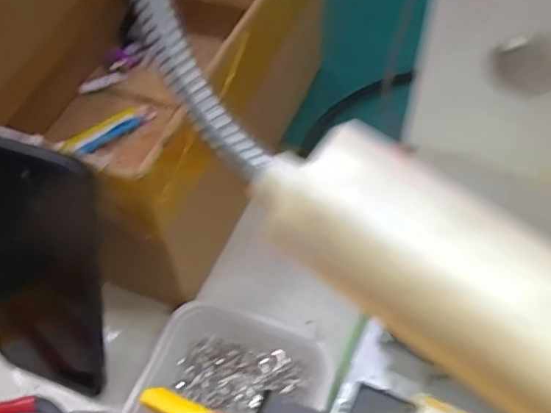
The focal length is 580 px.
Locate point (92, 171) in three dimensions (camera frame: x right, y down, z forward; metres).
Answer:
(-0.085, -0.016, 0.264)

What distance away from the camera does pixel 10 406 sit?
34.5 cm

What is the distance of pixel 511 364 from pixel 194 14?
48.5cm

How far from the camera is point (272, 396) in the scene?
214 mm

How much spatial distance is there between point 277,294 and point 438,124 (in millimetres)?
214

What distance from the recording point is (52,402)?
34.7 centimetres

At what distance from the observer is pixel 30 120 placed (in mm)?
450

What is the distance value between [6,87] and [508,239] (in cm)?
39.7

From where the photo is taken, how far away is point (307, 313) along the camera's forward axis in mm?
377

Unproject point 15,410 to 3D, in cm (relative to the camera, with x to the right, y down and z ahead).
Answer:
(-15.8, 12.4, 34.4)

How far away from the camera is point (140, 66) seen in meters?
0.521

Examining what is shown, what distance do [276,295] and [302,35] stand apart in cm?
19.4

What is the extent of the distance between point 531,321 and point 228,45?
10.37 inches

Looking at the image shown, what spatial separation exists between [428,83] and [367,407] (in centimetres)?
12.4

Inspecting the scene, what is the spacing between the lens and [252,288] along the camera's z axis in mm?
385

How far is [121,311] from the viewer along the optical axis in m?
0.380

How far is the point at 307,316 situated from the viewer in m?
0.377

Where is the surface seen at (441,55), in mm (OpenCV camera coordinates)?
(48, -44, 170)
